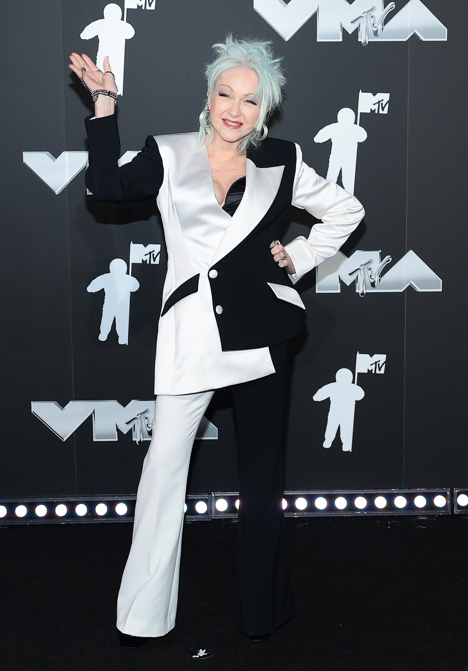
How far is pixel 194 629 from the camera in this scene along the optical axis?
1980mm

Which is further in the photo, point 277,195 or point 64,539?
point 64,539

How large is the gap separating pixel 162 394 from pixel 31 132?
54.7 inches

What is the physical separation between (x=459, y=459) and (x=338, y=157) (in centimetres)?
138

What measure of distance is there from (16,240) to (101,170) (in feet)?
4.00

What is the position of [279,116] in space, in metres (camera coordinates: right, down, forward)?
(0.18, -0.88, 2.70)

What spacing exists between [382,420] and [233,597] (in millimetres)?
1059

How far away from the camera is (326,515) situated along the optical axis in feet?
9.29

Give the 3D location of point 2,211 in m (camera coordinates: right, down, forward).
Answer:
(-0.93, -0.50, 2.68)

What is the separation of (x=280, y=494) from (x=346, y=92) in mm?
1639

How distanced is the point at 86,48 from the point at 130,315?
1.06m

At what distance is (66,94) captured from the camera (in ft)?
8.64

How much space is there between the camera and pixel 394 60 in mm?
2692

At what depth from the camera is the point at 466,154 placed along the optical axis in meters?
2.77

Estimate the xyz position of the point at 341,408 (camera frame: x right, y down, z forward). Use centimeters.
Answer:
(46, 31, 286)

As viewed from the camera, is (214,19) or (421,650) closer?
(421,650)

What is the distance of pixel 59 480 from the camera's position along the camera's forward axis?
111 inches

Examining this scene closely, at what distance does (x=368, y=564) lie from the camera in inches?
94.9

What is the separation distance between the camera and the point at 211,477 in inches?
112

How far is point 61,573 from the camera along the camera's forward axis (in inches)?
92.1
